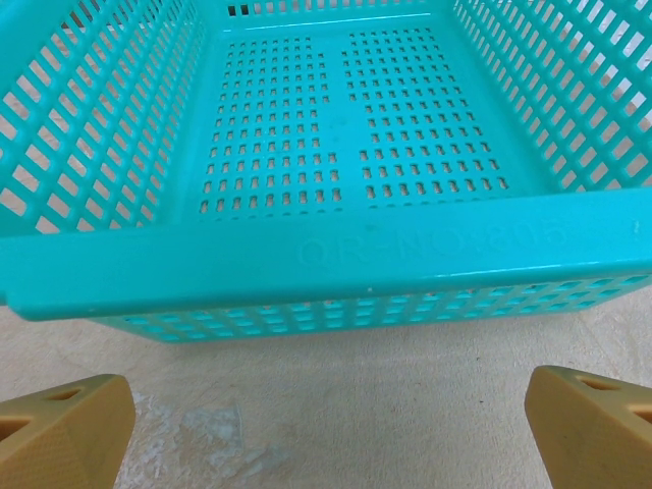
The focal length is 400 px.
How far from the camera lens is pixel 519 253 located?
0.236 ft

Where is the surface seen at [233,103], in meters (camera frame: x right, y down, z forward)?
(-0.061, -0.096, 0.273)

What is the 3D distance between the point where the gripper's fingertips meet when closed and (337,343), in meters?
0.074

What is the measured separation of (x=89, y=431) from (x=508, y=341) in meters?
0.150

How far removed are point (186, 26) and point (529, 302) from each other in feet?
0.929

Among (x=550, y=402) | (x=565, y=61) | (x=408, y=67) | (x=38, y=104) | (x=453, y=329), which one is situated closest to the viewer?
(x=550, y=402)

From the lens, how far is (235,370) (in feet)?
0.535

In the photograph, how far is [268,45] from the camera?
0.321 meters

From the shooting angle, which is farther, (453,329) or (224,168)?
(224,168)

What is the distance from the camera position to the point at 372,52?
1.001 ft

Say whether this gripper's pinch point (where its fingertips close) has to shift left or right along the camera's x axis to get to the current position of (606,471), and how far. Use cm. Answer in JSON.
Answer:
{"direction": "right", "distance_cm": 4.9}

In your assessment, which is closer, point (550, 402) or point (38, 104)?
point (550, 402)

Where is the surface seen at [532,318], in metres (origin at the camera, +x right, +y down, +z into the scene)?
(0.090, 0.033, 0.169)

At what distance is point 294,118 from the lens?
0.851 ft

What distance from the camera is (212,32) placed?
12.74 inches

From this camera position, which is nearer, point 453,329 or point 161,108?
point 453,329

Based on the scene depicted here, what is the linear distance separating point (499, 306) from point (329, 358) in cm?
6.9

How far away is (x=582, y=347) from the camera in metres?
0.160

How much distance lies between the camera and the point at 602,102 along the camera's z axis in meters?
0.174

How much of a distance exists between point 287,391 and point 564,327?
0.389 feet

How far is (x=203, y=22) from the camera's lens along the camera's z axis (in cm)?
31.2

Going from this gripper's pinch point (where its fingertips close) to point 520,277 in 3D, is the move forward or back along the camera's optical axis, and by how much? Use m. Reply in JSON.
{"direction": "back", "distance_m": 0.022}

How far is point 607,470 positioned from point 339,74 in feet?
0.903

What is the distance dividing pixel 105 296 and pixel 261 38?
314 mm

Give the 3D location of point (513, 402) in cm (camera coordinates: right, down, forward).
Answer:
(7.3, 6.1, 14.9)

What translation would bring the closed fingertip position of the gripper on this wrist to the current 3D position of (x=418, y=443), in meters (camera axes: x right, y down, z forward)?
(0.034, 0.039, 0.049)

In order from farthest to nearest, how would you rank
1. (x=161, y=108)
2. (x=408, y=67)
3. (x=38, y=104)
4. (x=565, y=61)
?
1. (x=408, y=67)
2. (x=161, y=108)
3. (x=565, y=61)
4. (x=38, y=104)
